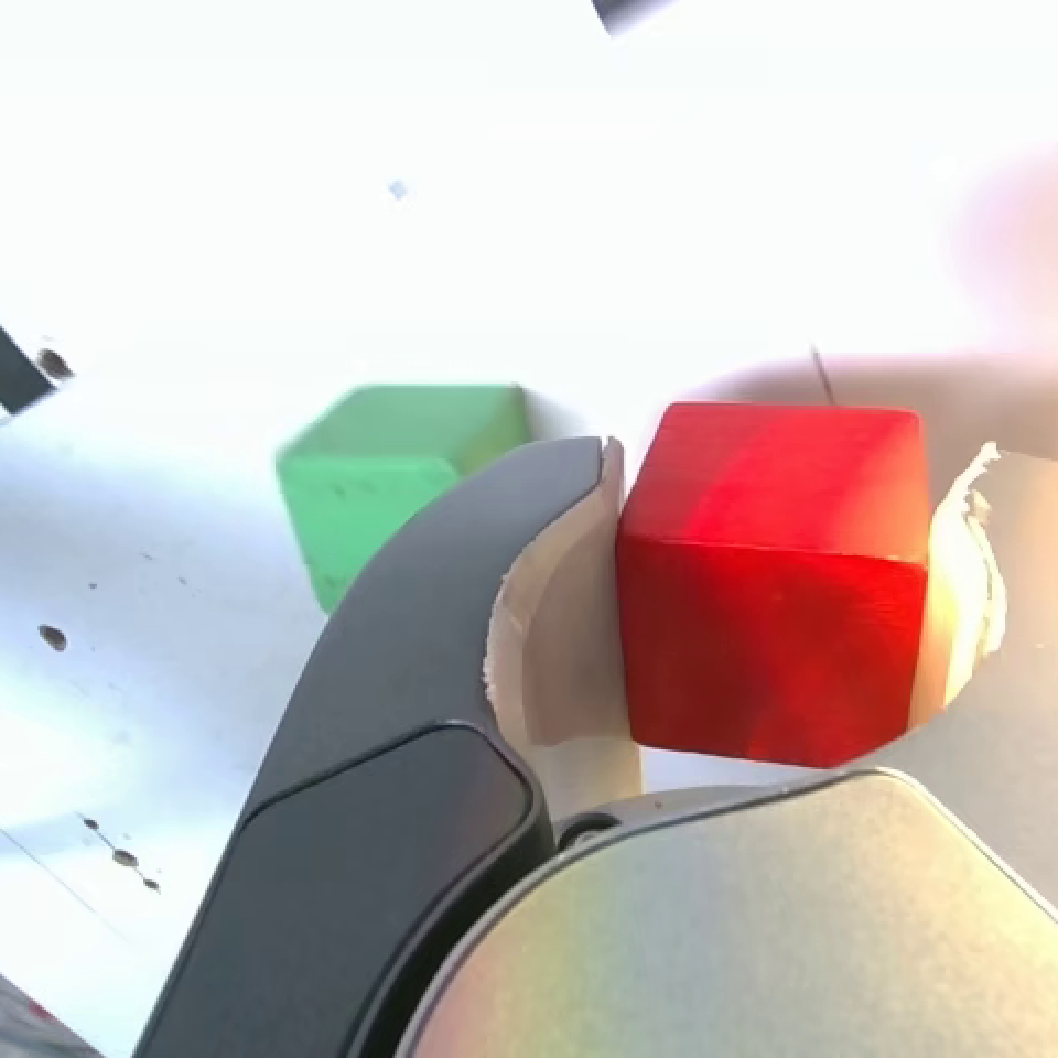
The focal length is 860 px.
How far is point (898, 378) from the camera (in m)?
0.176
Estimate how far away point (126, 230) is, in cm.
19.4
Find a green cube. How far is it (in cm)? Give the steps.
Location: (391, 446)
Edge pixels: (298, 539), (472, 386)
Apparent size = sqrt((472 - 298)**2 + (539 - 386)**2) = 232 px
Real size ~ 5.0 cm
Distance = focal length * real size / apparent size = 860 * 5.0 / 232 = 18.5 cm
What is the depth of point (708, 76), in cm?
15.4
